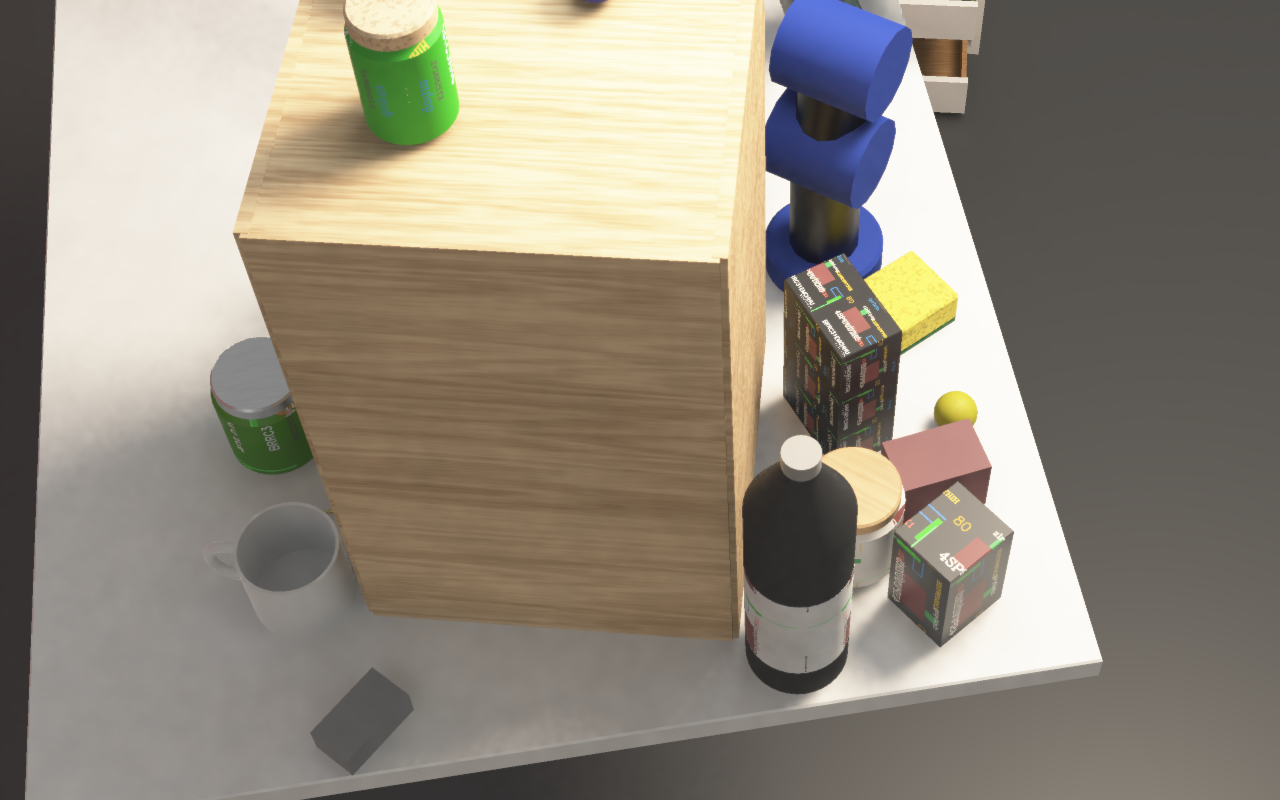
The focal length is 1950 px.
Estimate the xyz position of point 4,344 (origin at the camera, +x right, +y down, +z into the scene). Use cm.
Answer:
(-100.6, -8.8, 309.1)

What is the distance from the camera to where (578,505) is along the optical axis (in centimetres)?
151.9

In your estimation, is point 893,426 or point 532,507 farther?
point 893,426

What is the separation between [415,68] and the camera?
49.36 inches

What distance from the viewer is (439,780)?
8.642ft

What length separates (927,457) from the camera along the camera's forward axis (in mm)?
1701

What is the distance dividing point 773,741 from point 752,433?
40.64 inches

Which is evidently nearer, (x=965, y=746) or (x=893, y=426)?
(x=893, y=426)

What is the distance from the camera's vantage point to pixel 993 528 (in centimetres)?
159.8

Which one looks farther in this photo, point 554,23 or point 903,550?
point 903,550

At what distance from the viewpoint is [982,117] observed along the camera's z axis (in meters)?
3.244

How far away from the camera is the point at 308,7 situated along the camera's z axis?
4.579 feet

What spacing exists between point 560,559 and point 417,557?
0.122m

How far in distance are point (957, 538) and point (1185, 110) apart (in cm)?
185.2

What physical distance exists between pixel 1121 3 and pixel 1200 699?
51.81 inches

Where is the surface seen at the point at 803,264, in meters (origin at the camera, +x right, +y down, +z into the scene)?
(0.156, -0.129, 1.863)

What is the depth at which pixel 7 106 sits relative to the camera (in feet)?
11.096
